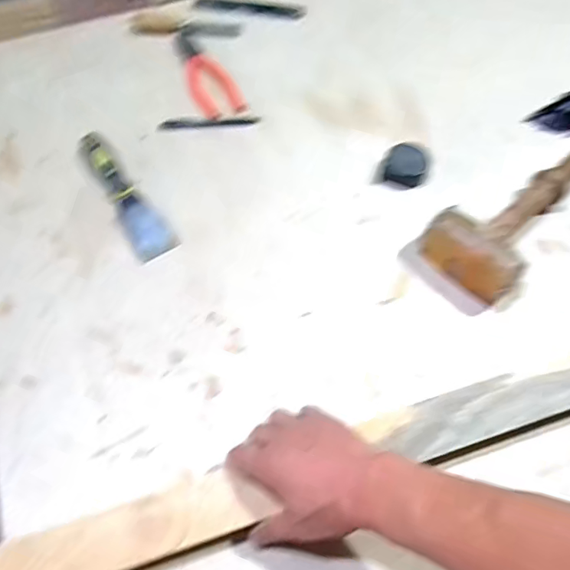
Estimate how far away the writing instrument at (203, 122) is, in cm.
69.4
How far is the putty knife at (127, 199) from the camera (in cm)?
61.9
